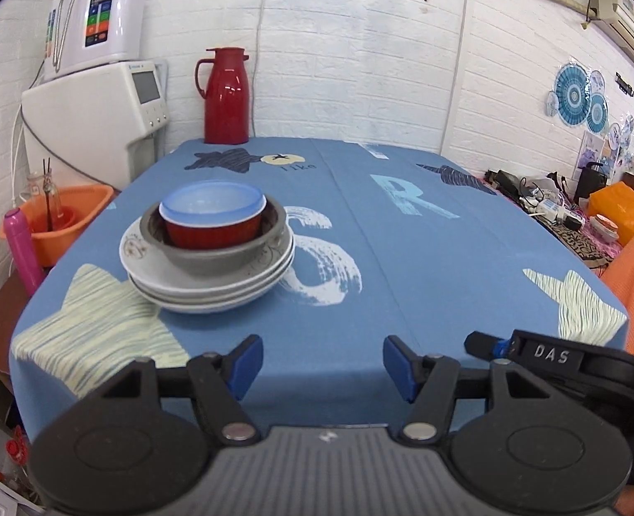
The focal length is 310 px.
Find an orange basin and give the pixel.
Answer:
(68, 222)

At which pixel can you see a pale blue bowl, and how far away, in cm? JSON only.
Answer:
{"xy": [213, 201], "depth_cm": 30.4}

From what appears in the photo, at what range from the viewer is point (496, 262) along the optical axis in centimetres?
40.2

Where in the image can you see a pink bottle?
(22,248)

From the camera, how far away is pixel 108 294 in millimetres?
274

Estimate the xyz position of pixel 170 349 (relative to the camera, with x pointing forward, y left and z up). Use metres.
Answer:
(0.230, 0.123, -0.075)

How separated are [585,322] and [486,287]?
16.3cm

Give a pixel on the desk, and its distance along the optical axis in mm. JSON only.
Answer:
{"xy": [404, 260], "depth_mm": 381}

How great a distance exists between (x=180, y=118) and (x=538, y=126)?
1.413 meters

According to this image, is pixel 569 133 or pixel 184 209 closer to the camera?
pixel 184 209

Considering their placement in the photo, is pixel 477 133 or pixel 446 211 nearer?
pixel 446 211

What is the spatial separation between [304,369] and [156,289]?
139mm

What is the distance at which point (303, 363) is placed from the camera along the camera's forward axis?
0.237 meters

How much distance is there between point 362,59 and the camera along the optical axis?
84.4 cm

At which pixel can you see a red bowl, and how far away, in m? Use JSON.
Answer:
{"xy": [209, 235], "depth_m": 0.253}

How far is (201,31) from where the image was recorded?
28.50 inches

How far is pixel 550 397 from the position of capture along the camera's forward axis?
0.059 m

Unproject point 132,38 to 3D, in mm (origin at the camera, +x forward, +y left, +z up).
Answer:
(579, 522, 611)

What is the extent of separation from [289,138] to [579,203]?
4.494ft

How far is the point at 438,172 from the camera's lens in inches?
30.76

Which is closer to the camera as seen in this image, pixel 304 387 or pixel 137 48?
pixel 304 387

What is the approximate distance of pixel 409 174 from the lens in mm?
721

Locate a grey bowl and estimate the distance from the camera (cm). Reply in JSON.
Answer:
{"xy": [222, 255], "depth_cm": 24.7}
